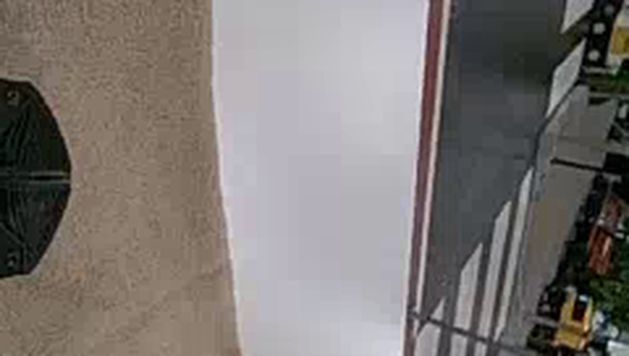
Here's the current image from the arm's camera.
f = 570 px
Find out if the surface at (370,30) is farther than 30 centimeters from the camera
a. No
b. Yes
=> b. Yes
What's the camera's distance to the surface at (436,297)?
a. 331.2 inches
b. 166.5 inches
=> b. 166.5 inches
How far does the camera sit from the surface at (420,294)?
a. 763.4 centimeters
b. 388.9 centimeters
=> b. 388.9 centimeters
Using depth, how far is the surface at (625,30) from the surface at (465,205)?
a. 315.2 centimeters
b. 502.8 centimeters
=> b. 502.8 centimeters
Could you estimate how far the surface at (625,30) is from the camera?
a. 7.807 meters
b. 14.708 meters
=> a. 7.807 meters
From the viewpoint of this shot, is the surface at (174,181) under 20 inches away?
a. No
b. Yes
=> b. Yes
